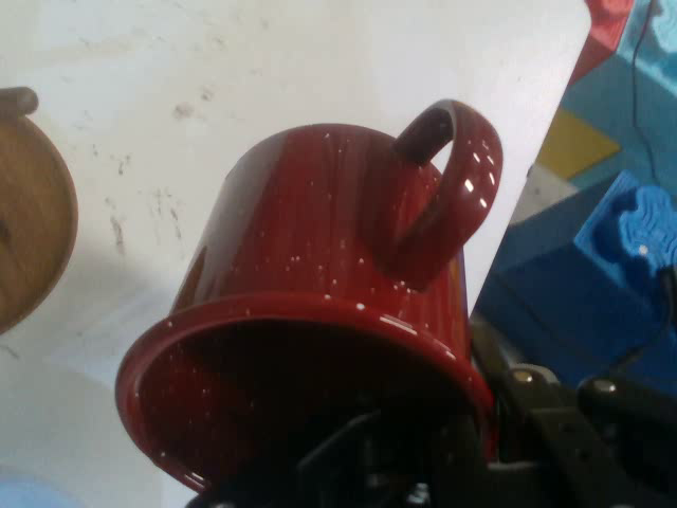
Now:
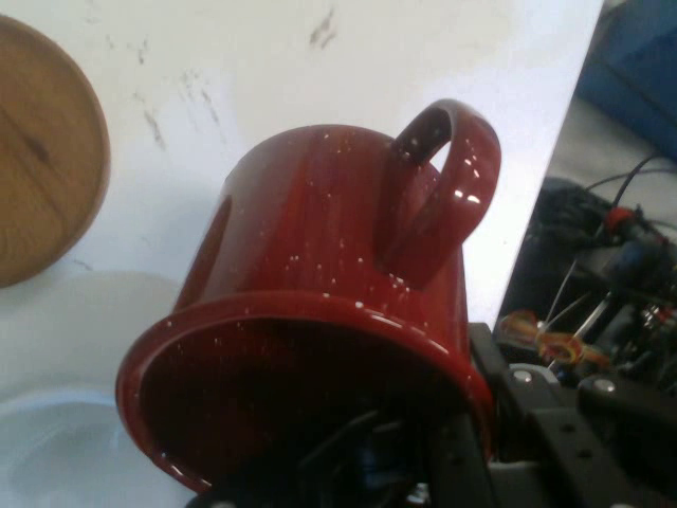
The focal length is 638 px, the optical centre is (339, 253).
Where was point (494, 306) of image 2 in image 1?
hidden
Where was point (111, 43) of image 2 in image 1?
[96, 152]
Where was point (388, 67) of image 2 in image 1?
hidden
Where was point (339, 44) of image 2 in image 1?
hidden
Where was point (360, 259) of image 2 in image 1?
moved
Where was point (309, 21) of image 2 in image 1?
hidden
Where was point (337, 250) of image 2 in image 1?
moved
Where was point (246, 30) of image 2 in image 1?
[222, 167]
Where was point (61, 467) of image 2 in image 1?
out of view
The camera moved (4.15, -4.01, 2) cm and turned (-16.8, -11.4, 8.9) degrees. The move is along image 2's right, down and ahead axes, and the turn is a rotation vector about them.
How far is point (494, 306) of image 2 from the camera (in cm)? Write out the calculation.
Match in image 1: hidden, so can't triangulate
Estimated depth ≈ 39.2 cm
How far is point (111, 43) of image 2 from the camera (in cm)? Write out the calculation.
Match in image 1: (96, 152)
Lens distortion: small
With the camera's turn undone = (96, 152) rotated by (16.8, 11.4, -8.9) degrees = (192, -11)
Shift in x = 192 - 111 = 81 px
Pixels from centre = 192 - 339 = -147 px
Depth = (focal length × move right - pixels from centre × move ahead) / shift = (638 × 4.15 - (-147) × 2) / 81 = (2647.7 - (-294)) / 81 = 2941.7 / 81 = 36.3 cm
